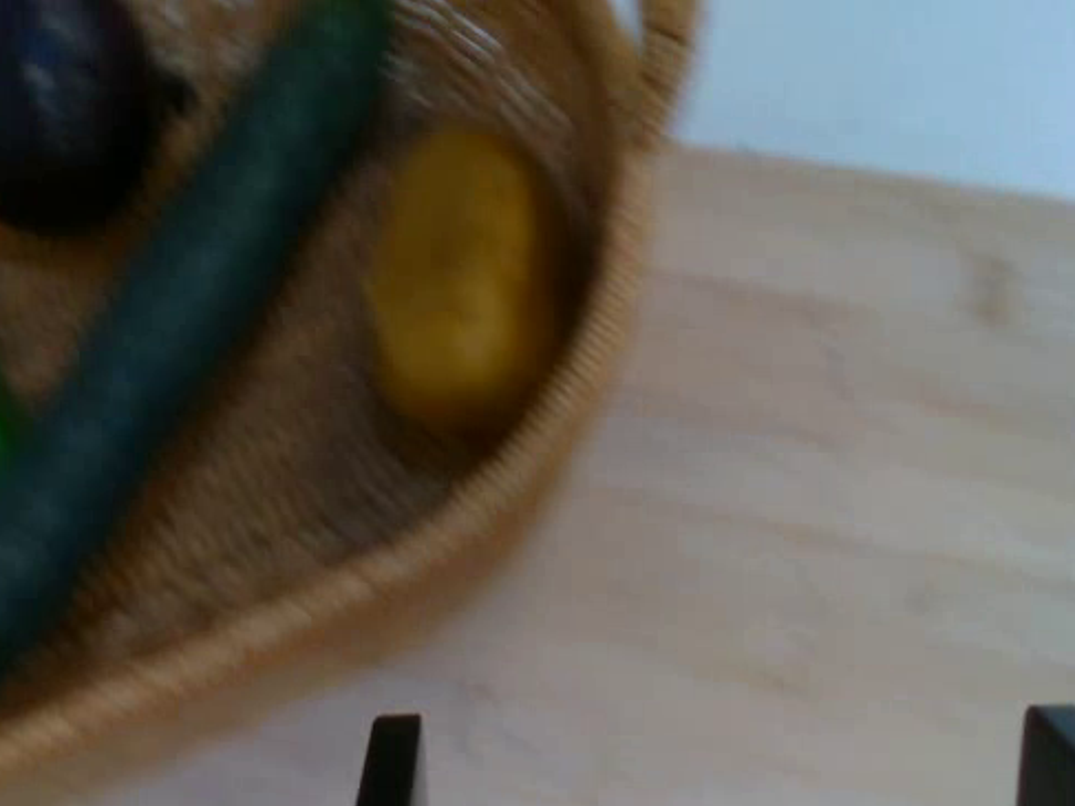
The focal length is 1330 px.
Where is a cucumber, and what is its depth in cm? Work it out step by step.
Pixel: (91, 455)
Opposite edges: (34, 426), (134, 495)
Span in the image = √((134 - 34)² + (495 - 426)²) = 121 px
True span ≈ 3.2 cm
Depth = focal length · true span / span in the image = 1330 · 3.2 / 121 = 35.2 cm
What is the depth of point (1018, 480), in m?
0.372
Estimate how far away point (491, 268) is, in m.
0.364
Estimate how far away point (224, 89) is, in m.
0.451
